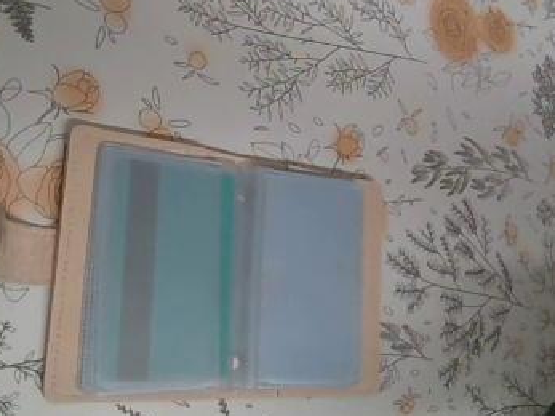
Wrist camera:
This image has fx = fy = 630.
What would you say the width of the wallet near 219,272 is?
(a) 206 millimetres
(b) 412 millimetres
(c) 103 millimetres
(c) 103 millimetres
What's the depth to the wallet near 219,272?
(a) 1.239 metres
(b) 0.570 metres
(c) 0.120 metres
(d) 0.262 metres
(d) 0.262 metres
